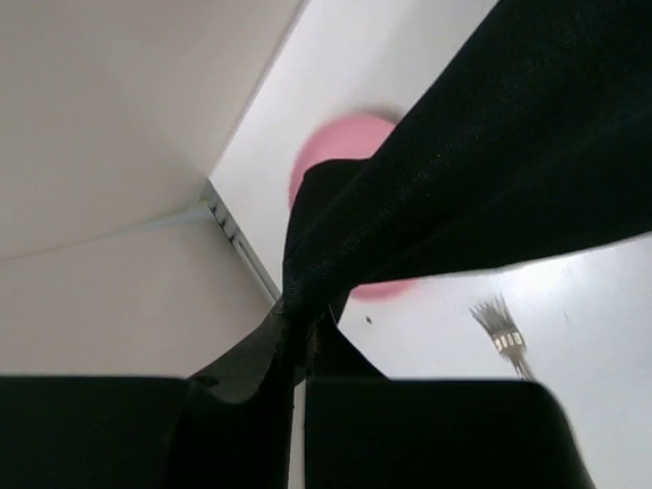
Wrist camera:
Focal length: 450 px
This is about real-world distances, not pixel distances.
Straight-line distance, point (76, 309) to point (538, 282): 504 mm.
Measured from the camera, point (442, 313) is 462 mm away.
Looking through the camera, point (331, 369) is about 82 mm away.
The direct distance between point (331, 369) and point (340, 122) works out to 429 mm.
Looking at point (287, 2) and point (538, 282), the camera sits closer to point (538, 282).
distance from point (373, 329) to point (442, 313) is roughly 94 mm
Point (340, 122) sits 481 mm from the camera.
